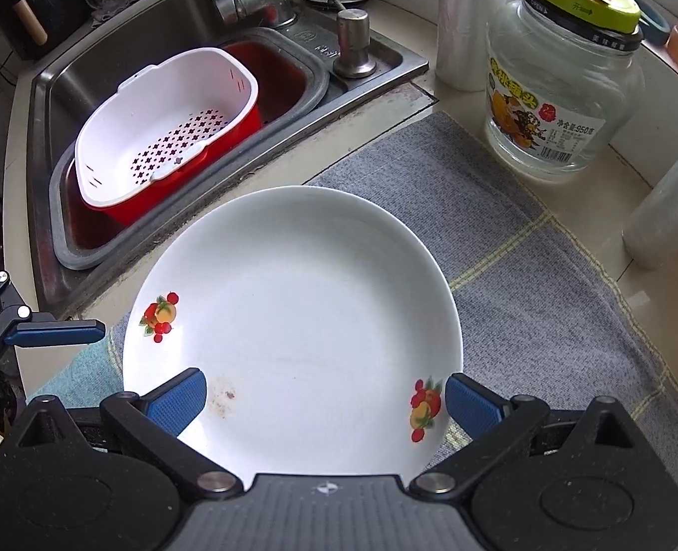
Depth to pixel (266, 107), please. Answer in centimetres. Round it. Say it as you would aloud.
thirty-four centimetres
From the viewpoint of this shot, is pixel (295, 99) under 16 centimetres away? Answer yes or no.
no
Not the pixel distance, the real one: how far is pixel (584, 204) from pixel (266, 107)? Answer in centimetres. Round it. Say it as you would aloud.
thirty centimetres
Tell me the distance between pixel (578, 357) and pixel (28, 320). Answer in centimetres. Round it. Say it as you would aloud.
thirty-one centimetres
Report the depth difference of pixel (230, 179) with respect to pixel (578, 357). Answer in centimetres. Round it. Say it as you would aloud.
eight centimetres
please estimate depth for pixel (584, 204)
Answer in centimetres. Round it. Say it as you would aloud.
twenty-four centimetres
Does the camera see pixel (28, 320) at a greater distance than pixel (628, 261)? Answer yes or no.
no
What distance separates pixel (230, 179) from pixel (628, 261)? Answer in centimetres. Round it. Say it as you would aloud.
thirty-one centimetres
